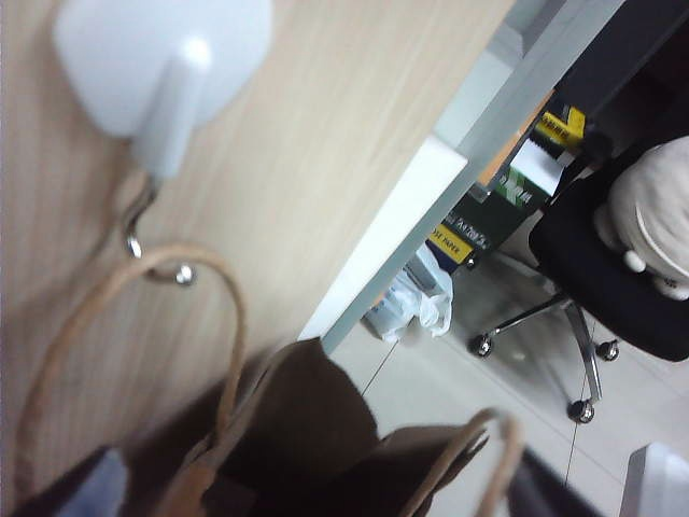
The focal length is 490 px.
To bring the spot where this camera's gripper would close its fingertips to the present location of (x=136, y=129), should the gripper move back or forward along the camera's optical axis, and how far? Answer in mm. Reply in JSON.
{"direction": "back", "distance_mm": 23}

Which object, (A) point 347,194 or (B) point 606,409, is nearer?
(A) point 347,194

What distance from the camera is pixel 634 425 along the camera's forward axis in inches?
64.96

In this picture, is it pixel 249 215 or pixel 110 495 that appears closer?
pixel 110 495

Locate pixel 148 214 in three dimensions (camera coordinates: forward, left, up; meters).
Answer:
(0.091, 0.038, 0.008)

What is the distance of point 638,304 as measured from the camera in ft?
4.045

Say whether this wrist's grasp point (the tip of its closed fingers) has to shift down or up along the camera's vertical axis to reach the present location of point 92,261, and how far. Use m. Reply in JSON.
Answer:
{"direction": "up", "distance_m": 0.038}

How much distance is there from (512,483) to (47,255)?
8.7cm

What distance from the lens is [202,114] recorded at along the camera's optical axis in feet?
0.250

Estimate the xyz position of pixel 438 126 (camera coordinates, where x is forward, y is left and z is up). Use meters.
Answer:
(0.677, -0.118, 0.185)

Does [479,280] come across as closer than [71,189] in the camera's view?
No

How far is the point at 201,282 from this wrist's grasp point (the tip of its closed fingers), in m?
0.054

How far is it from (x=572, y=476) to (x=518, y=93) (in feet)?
3.921

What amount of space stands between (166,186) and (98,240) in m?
0.015

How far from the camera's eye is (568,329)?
1.827 meters

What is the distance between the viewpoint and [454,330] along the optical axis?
5.082 feet

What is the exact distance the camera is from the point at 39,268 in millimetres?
83

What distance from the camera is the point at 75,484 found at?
81 millimetres

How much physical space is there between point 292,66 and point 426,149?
584 millimetres

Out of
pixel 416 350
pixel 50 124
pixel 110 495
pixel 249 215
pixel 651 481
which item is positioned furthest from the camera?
pixel 416 350

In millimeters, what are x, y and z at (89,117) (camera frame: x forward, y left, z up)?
(68, 36, 20)

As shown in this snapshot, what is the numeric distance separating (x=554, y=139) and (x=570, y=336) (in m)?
0.744

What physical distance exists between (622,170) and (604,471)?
0.882m

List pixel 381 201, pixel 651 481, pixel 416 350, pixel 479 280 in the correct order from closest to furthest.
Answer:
pixel 381 201 → pixel 651 481 → pixel 416 350 → pixel 479 280

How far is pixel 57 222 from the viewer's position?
0.078 m

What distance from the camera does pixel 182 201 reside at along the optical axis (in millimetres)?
96

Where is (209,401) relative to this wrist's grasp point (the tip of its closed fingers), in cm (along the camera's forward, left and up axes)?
(11.0, 5.1, -2.1)
